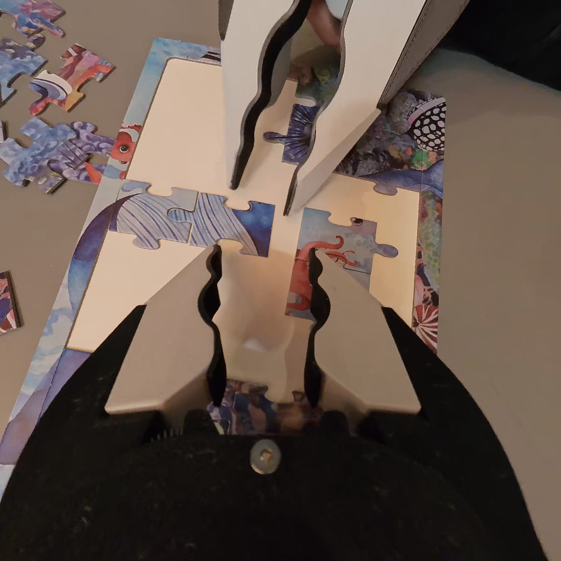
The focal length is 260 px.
- Say the depth of the surface at (485, 23). Measure in mm.
- 188 mm
- Between the surface at (63, 401) and the surface at (275, 357), which is further from where the shot was taken?
- The surface at (275, 357)
- depth from camera for the surface at (186, 272)
Measure in mm.
- 109 mm
- From the camera, how far is the surface at (89, 132), in mm?
- 164 mm
- Where along the depth axis is the surface at (17, 182), counting from the camera, in mm?
- 151 mm
- The surface at (201, 321) is how far from the camera, in mm?
- 85 mm
